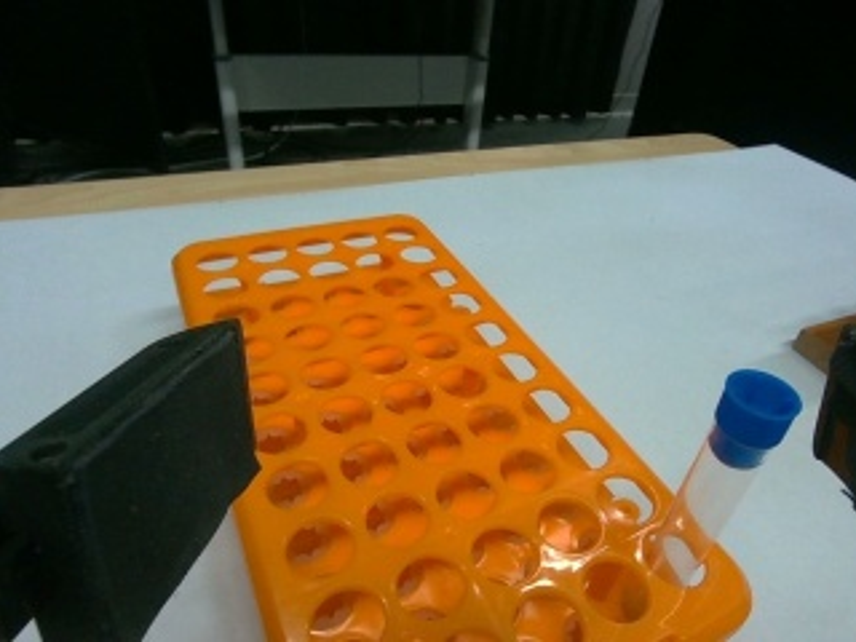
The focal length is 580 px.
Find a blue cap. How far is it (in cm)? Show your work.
Location: (761, 402)
Endpoints: (728, 465), (772, 376)
Apparent size = √((772 − 728)² + (465 − 376)²) = 99 px
Real size ≈ 2.3 cm
Distance = focal length × real size ÷ apparent size = 580 × 2.3 ÷ 99 = 13.5 cm
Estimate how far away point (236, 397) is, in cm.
8.1
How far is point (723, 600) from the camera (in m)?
0.159
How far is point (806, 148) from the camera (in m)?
1.184
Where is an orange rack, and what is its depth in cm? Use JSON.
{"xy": [453, 504], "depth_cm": 18.1}
